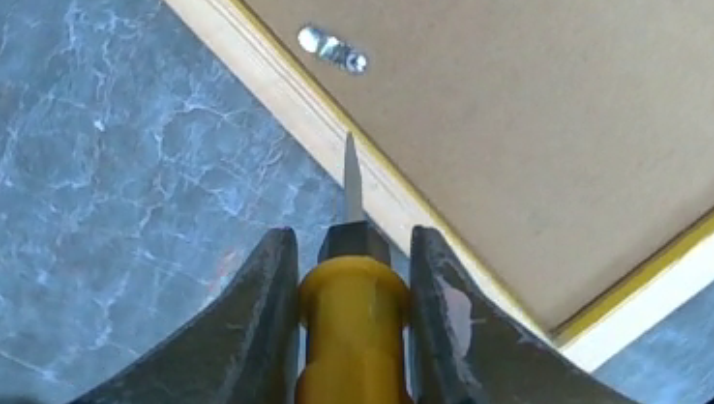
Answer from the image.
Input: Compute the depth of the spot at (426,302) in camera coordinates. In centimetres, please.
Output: The depth is 11.0 cm.
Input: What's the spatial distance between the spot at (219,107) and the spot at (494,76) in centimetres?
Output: I'd say 9.3 cm.
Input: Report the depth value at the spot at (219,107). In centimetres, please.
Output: About 28.4 cm.
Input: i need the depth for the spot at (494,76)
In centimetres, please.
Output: Maybe 26.9 cm.
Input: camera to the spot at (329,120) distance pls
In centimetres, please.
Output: Close to 26.6 cm.
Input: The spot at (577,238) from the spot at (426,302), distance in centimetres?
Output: It's about 18.9 cm.
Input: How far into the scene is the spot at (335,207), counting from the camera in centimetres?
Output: The camera is 29.5 cm from the spot at (335,207).
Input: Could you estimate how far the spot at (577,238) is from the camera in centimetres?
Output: Maybe 28.7 cm.
